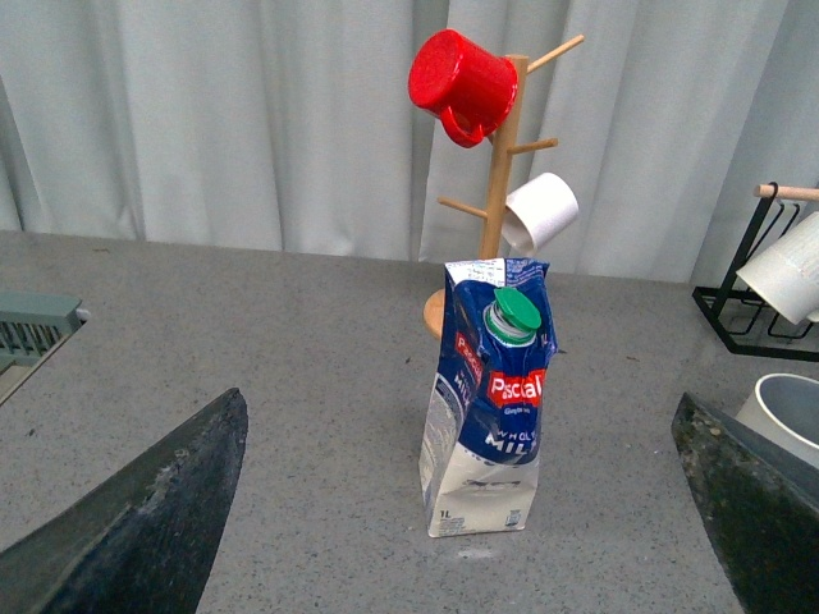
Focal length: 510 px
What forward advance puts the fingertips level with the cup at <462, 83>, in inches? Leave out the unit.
14.6

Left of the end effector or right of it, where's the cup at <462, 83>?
right

